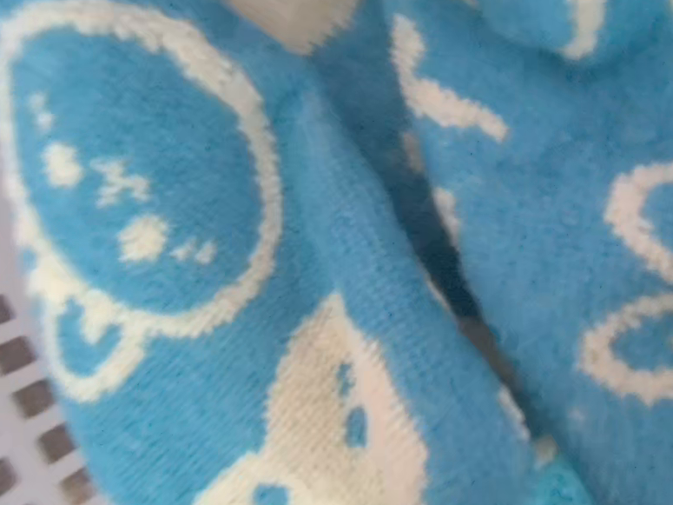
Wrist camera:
Query: Looking at this photo, what's the depth of the spot at pixel [331, 490]?
A: 0.100 m B: 0.196 m
Result: A: 0.100 m
Query: What's the distance to the spot at pixel [84, 165] from the camera position?
A: 0.095 m B: 0.179 m C: 0.335 m
Result: A: 0.095 m
Query: Looking at this photo, what's the depth of the spot at pixel [72, 19]?
A: 0.090 m B: 0.140 m
Result: A: 0.090 m
Query: If I drew a straight line from the spot at pixel [300, 184] to the spot at pixel [557, 265], how long would it be?
A: 0.090 m B: 0.061 m C: 0.042 m D: 0.028 m
Result: C: 0.042 m
